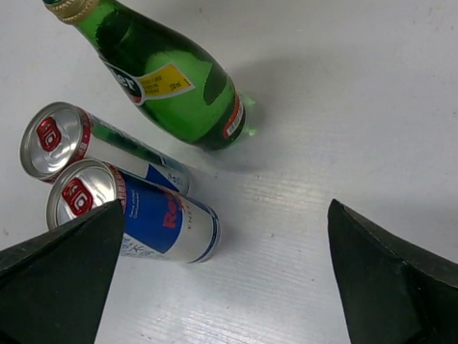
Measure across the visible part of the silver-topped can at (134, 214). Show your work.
True span ≈ 4.5 cm
Edges: (121, 253), (146, 182)
Apparent span = √((146 - 121)² + (253 - 182)²) = 75 px
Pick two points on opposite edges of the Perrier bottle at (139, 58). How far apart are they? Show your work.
True span ≈ 4.6 cm
Edges: (118, 80), (169, 29)
Apparent span = √((169 - 118)² + (80 - 29)²) = 72 px
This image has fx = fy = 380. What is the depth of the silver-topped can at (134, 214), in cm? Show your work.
Distance = focal length × true span / apparent span = 380 × 4.5 / 75 = 22.8 cm
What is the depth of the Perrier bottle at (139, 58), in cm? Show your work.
Distance = focal length × true span / apparent span = 380 × 4.6 / 72 = 24.3 cm
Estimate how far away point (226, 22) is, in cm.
37.7
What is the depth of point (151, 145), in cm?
37.4
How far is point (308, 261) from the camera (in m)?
0.285
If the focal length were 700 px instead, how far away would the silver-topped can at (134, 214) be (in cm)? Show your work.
Distance = focal length × true span / apparent span = 700 × 4.5 / 75 = 42.0 cm
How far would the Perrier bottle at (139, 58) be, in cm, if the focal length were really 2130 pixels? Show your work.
Distance = focal length × true span / apparent span = 2130 × 4.6 / 72 = 136.1 cm
